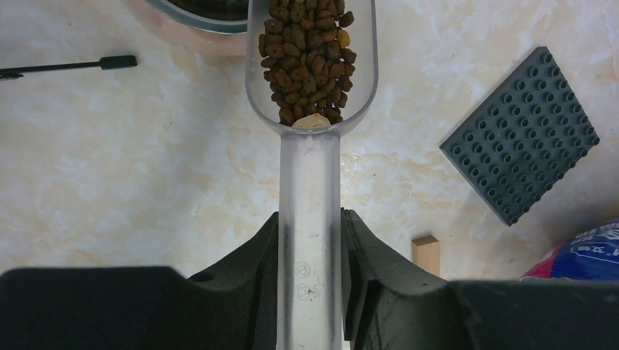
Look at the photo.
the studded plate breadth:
12.8 cm.
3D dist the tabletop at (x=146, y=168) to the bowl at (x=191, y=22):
12.5 cm.
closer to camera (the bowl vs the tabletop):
The bowl.
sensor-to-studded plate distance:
30.1 cm.
